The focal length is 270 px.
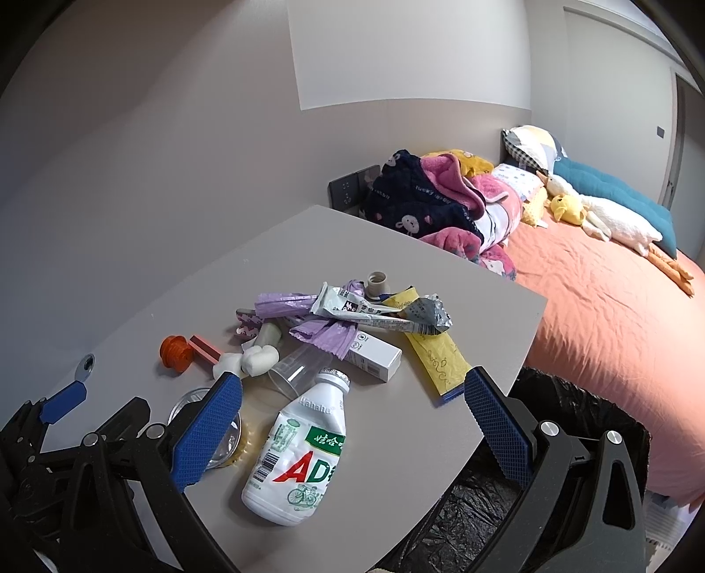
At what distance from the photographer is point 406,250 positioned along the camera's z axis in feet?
1.376

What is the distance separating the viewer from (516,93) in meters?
1.246

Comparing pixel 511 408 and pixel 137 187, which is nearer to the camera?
pixel 511 408

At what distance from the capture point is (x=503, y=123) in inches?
47.99

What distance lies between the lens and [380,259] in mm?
407

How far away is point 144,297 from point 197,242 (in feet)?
0.465

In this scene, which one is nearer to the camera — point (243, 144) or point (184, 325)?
point (184, 325)

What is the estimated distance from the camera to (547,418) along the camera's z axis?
1.051 feet

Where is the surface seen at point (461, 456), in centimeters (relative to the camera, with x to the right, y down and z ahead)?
(9.5, 14.0, 19.4)

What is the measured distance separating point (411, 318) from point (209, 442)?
9.19 inches

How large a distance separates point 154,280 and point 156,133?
24.9cm

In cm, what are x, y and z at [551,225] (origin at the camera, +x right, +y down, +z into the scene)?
(92.2, -32.9, 97.8)

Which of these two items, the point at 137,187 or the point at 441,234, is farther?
the point at 441,234

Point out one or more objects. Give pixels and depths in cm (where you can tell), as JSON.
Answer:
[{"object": "crumpled tube", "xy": [384, 313], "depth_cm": 28.2}, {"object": "white box", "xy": [375, 357], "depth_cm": 25.1}, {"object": "yellow packet", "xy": [441, 362], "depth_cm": 25.1}, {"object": "purple bag", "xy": [326, 331], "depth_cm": 25.4}, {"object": "orange sheet", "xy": [595, 309]}, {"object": "white Wahaha bottle", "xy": [304, 454], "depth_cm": 18.3}]

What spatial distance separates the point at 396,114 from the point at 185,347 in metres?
0.730

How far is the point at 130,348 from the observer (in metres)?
0.313

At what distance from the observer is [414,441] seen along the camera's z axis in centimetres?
21.1

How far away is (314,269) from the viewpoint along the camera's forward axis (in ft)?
1.332
